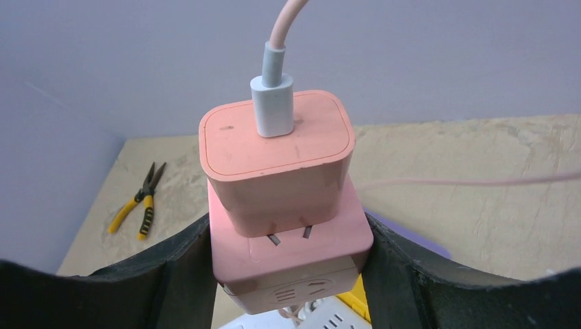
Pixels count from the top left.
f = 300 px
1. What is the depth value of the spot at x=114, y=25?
35.8 cm.
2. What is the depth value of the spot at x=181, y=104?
49.7 cm.
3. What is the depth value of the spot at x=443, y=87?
32.8 cm.
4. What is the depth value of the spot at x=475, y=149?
34.3 cm.
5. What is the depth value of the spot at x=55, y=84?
53.9 cm.
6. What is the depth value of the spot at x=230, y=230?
11.1 cm.
